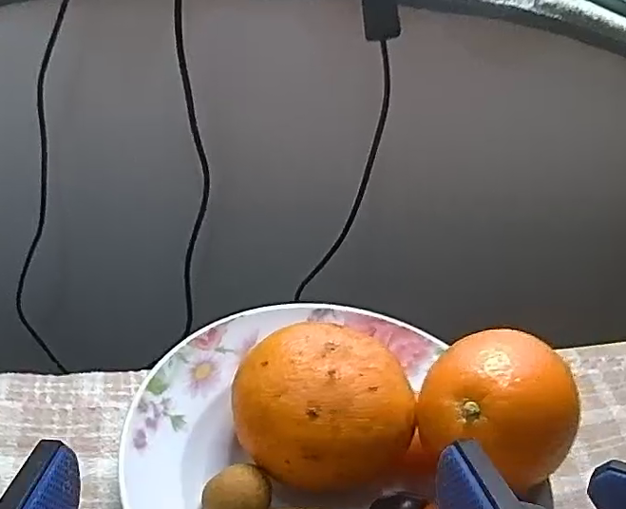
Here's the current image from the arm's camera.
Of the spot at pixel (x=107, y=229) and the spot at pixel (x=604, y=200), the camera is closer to the spot at pixel (x=107, y=229).
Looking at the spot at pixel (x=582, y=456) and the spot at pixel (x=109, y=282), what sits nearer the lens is the spot at pixel (x=582, y=456).
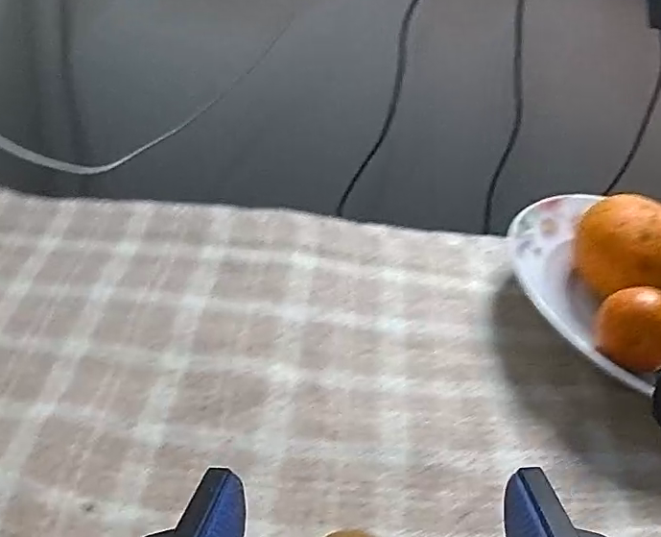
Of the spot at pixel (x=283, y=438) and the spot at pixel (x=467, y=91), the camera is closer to the spot at pixel (x=283, y=438).
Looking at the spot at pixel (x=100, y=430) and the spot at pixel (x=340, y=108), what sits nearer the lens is the spot at pixel (x=100, y=430).
